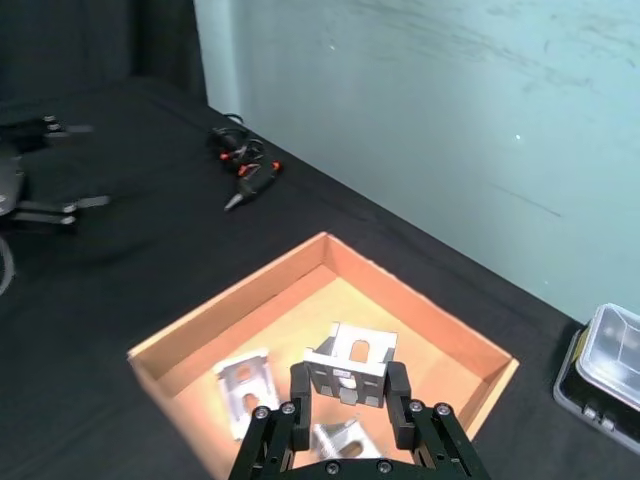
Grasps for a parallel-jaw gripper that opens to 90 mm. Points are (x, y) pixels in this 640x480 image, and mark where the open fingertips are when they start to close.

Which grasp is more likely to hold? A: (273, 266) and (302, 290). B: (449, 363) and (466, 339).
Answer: A

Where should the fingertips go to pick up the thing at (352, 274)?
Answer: [[437, 425], [486, 457]]

